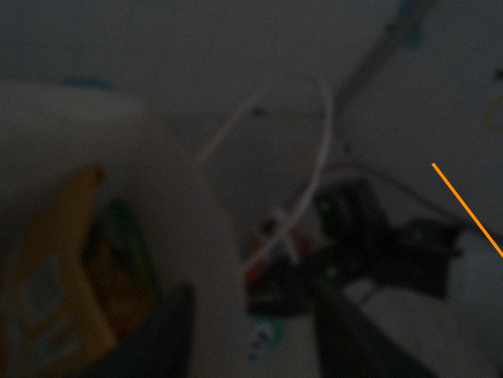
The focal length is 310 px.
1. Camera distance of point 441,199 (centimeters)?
Roughly 70.0 cm.
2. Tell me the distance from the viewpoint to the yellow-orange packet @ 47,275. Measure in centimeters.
Close to 20.4 cm.
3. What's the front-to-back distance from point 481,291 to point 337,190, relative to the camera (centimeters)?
Depth difference is 7.5 cm.
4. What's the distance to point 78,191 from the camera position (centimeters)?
Looks like 22.9 cm.
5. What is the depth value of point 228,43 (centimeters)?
Depth: 54.7 cm.
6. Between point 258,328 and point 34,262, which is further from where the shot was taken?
Point 258,328, it's more distant.
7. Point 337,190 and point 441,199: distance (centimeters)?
Just about 47.9 cm.
